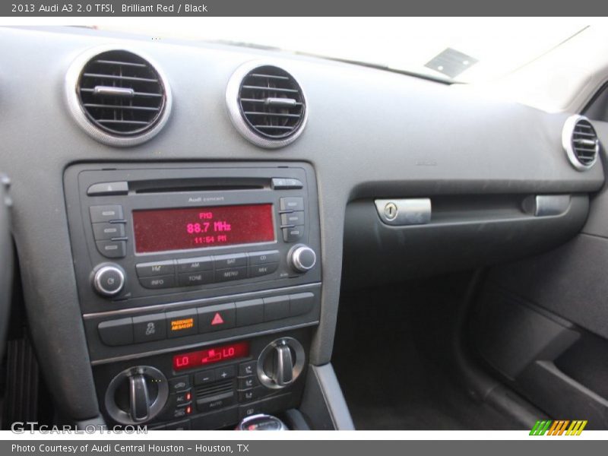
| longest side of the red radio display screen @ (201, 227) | 12.1cm. |
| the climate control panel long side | 19.1cm. |
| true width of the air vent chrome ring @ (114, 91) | 8.9cm. |
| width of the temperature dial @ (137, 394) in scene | 5.8cm. |
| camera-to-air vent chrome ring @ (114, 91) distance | 49.0cm. |
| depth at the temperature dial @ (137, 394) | 52.2cm. |
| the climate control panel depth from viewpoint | 56.8cm. |
